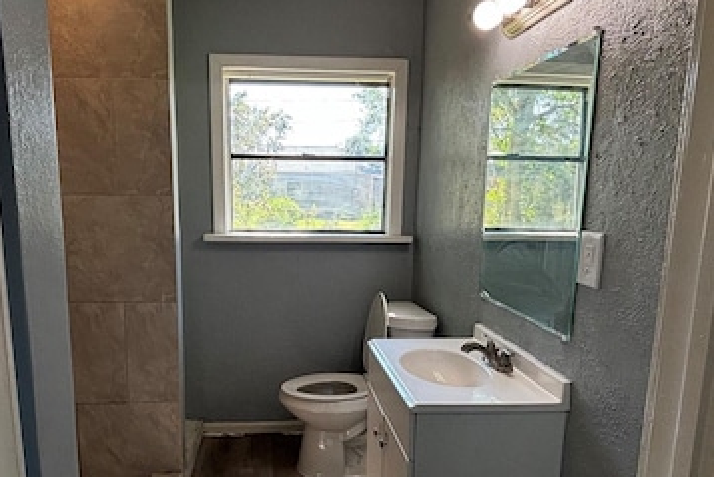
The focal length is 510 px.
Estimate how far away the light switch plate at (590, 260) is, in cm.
126.2
